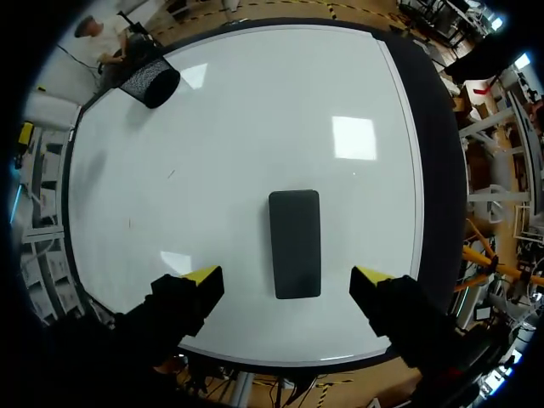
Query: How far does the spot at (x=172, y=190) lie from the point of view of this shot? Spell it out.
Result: Two hundred eleven millimetres.
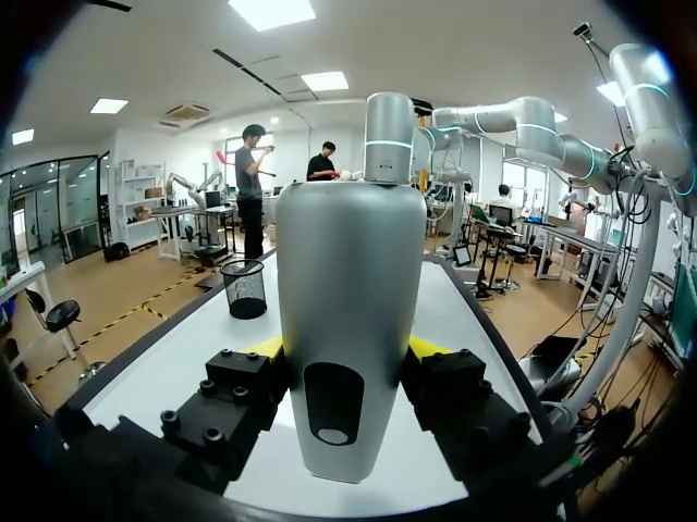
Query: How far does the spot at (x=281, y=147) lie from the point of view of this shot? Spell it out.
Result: Five thousand one hundred seventy-seven millimetres.
